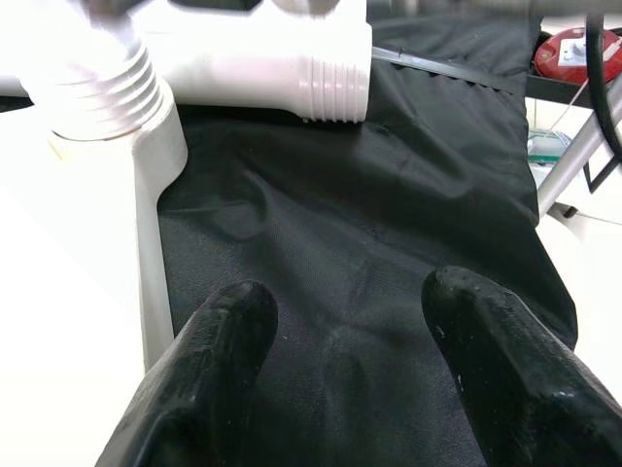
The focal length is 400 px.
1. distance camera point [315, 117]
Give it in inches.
Looks like 7.7 in.
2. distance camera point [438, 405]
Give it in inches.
Looks like 4.7 in.
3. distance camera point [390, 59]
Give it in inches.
Looks like 9.7 in.
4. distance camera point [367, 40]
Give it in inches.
Looks like 6.8 in.
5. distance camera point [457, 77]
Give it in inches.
Looks like 9.5 in.
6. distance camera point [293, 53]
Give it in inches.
Looks like 6.6 in.
